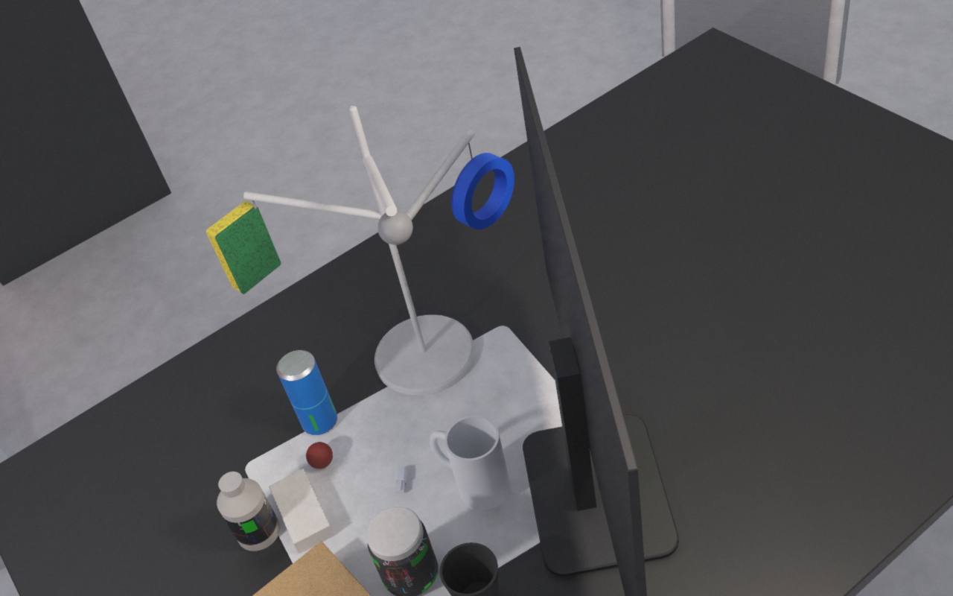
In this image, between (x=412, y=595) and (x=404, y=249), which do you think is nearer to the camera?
(x=412, y=595)

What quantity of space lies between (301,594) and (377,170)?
20.64 inches

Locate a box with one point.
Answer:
(301,511)

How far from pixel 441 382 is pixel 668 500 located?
14.65 inches

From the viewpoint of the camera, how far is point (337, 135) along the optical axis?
3.396 m

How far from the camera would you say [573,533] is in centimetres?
129.6

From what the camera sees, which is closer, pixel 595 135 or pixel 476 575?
pixel 476 575

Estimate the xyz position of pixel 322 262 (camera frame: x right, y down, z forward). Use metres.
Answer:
(-0.444, -0.102, 2.978)

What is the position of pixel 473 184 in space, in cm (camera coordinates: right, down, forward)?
(-0.4, -15.7, 142.2)

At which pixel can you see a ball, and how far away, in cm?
[319,455], 141.2 cm

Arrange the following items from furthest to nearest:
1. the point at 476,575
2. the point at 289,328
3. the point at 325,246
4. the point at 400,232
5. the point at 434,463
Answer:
the point at 325,246 → the point at 289,328 → the point at 434,463 → the point at 476,575 → the point at 400,232

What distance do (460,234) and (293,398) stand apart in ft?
1.493

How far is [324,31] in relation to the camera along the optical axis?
3863 mm

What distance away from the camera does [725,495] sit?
1.312 meters

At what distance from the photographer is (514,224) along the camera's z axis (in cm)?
172.4

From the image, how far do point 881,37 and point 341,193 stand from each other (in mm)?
1795

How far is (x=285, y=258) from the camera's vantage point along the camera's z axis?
9.887 feet

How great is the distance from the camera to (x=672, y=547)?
1.262 m

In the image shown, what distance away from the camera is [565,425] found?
3.893ft
